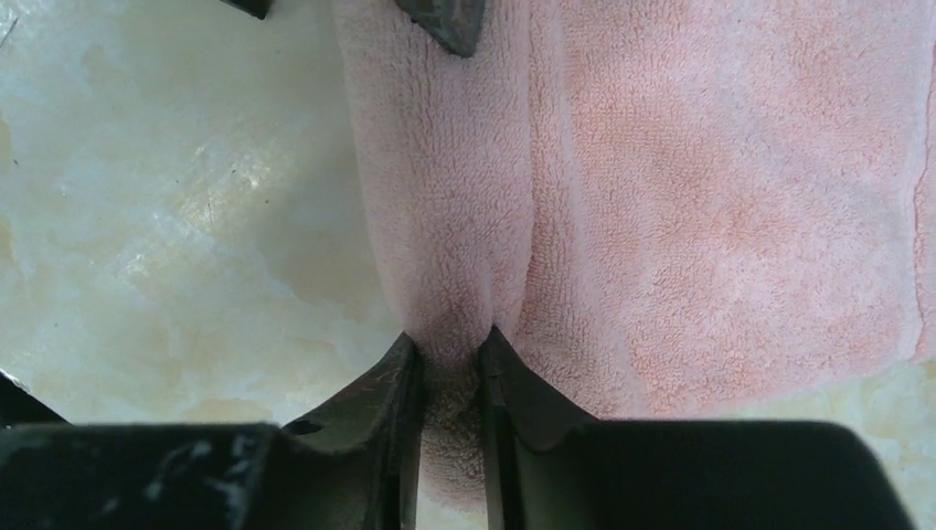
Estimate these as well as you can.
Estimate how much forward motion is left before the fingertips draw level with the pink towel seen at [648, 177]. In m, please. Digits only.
0.037

